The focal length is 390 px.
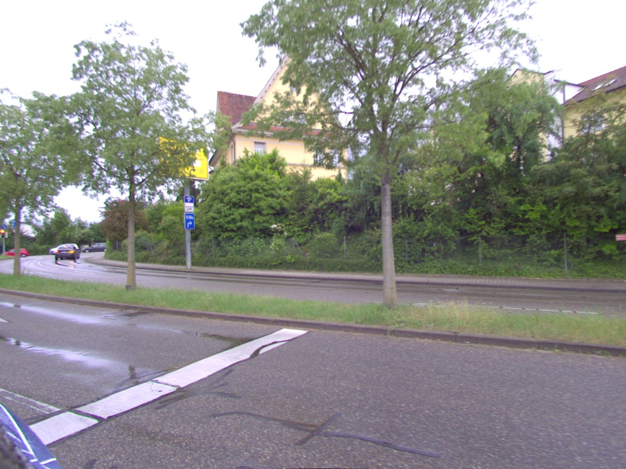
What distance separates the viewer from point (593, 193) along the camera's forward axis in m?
13.2

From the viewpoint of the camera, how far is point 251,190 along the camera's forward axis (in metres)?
23.3

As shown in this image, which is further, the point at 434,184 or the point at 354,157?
the point at 434,184

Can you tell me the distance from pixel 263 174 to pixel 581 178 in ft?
60.4

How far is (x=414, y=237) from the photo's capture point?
658 inches

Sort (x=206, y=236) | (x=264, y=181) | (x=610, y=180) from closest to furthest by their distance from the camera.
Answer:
(x=610, y=180)
(x=264, y=181)
(x=206, y=236)

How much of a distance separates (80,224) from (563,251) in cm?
7990

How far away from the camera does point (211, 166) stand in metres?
10.8

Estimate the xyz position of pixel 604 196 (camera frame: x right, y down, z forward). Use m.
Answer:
(9.79, -1.25, 12.79)

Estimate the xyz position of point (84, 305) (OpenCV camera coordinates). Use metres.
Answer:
(-5.70, 1.73, 9.97)

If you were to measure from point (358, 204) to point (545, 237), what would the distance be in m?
8.08

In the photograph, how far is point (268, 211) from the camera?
2327 centimetres

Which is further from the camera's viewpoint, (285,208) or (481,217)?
(285,208)

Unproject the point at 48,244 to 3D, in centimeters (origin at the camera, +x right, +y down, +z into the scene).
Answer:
(-4882, 173, 7377)

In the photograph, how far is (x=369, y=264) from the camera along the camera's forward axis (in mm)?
17790

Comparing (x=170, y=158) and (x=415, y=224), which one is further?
(x=415, y=224)

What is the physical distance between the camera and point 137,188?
1047 cm

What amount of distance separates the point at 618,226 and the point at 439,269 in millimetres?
6430

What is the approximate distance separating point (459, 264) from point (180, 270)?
17.7 meters

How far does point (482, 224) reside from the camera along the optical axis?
1600 cm

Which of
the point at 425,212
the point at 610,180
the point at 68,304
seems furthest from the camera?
the point at 425,212

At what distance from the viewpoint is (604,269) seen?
1413 cm

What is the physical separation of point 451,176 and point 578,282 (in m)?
5.92
